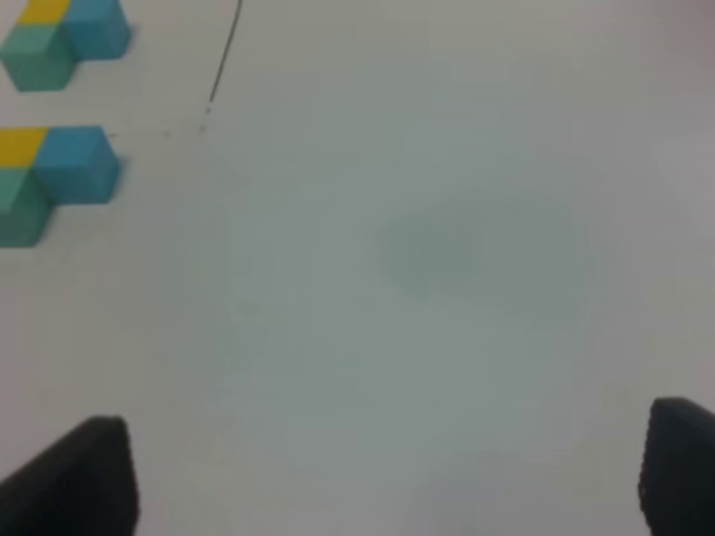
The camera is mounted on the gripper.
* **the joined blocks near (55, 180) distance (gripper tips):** 356mm
